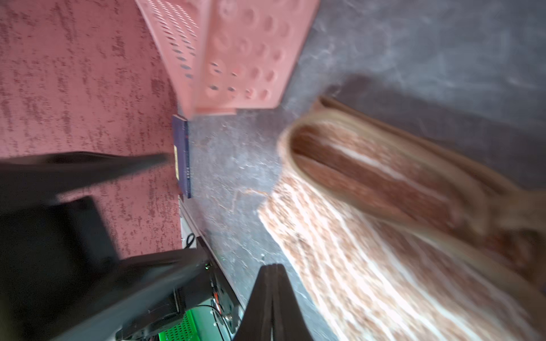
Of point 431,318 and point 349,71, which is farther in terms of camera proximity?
point 349,71

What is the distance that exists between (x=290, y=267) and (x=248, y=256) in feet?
0.310

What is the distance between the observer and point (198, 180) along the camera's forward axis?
0.434m

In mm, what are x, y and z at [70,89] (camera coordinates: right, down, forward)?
(-444, -164, 426)

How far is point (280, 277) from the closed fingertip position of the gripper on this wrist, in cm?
1.6

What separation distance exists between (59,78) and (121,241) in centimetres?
41.8

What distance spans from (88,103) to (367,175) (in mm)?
610

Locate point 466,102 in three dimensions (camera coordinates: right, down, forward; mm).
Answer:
(87, -27, 84)

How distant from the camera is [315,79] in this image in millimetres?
148

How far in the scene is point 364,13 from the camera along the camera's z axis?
114 millimetres

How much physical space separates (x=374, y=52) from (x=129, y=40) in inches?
22.60

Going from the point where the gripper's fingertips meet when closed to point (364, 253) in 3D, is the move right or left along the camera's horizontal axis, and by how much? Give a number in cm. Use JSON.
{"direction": "right", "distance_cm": 5.1}

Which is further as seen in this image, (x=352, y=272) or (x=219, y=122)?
(x=219, y=122)

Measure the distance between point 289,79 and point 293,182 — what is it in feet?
0.294

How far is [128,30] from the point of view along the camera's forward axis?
45.3 centimetres

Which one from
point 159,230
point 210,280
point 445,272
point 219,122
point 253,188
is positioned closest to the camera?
point 445,272

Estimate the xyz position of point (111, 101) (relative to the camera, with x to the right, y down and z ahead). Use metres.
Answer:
(-0.392, -0.154, 0.473)

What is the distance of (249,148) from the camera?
9.36 inches

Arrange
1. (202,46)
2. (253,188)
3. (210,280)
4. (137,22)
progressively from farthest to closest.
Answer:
(137,22)
(210,280)
(253,188)
(202,46)

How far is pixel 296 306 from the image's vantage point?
0.223ft

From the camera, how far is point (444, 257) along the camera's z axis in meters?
0.081

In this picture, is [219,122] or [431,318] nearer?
[431,318]

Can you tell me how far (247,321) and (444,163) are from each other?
98mm

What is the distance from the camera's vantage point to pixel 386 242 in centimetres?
9.5

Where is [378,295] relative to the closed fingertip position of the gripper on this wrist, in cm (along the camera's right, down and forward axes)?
(5.8, 1.4, 0.8)

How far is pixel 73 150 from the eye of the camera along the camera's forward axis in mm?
456

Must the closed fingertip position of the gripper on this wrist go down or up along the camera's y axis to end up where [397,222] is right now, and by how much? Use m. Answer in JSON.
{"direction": "up", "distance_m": 0.028}
